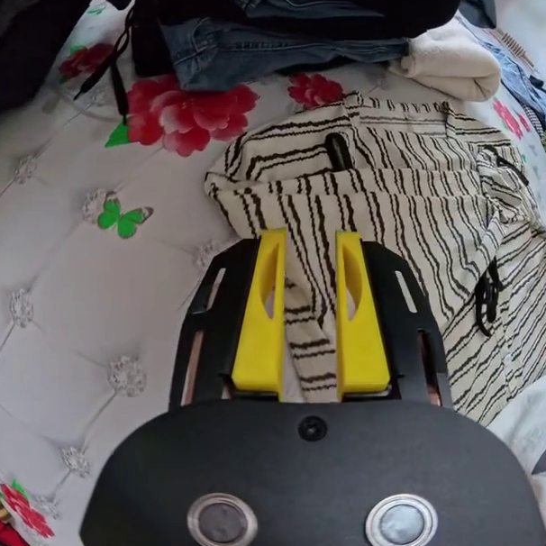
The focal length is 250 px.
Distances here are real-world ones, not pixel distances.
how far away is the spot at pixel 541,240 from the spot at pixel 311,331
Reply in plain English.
The distance from the spot at pixel 311,331 to the spot at pixel 541,240 is 0.493 m.
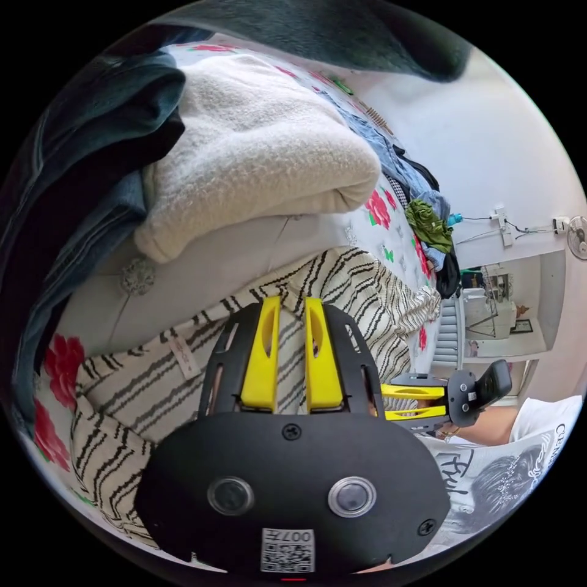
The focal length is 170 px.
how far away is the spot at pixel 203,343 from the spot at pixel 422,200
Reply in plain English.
The distance from the spot at pixel 422,200 to the spot at pixel 203,343 is 0.845 m.
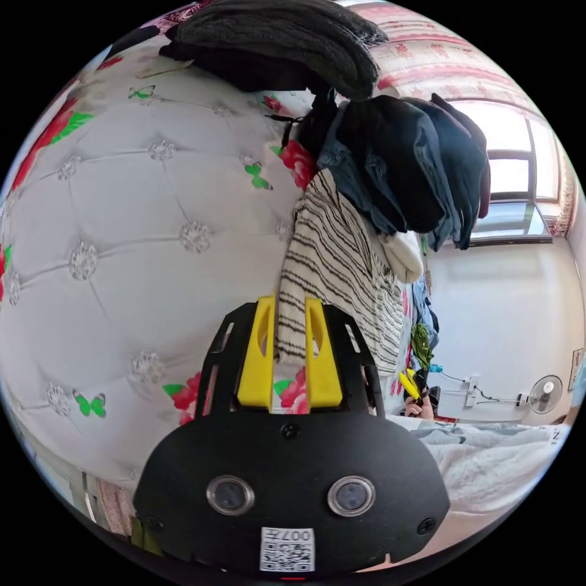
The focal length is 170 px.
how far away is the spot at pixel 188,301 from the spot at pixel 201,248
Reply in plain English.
The distance from the spot at pixel 201,248 to the spot at pixel 188,301 is 0.058 m.
